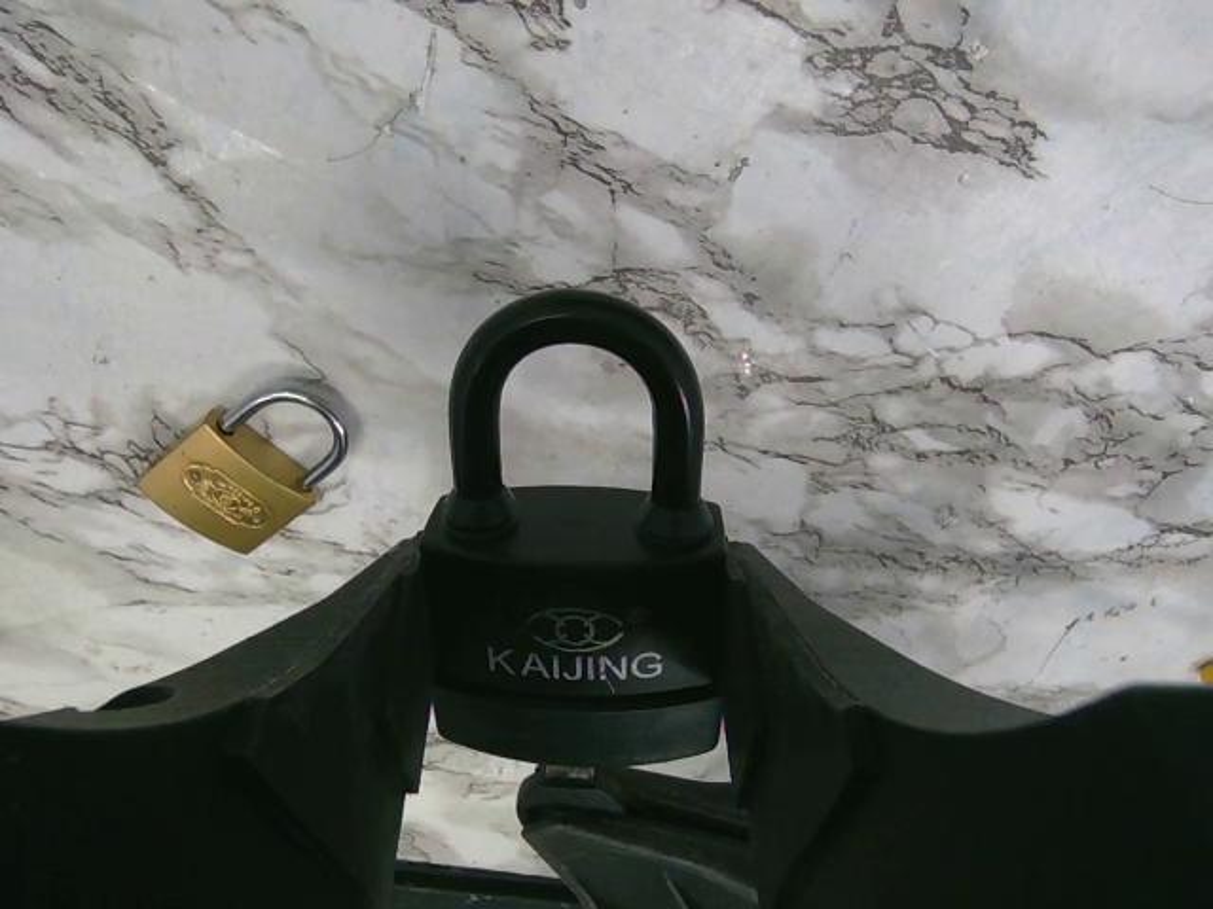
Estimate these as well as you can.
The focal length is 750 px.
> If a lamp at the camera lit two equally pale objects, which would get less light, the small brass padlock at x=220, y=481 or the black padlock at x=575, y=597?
the small brass padlock
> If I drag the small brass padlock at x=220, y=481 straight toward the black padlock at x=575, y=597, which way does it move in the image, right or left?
right
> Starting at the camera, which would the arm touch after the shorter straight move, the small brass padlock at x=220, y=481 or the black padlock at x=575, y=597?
the black padlock
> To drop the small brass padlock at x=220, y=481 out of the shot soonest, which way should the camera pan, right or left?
right
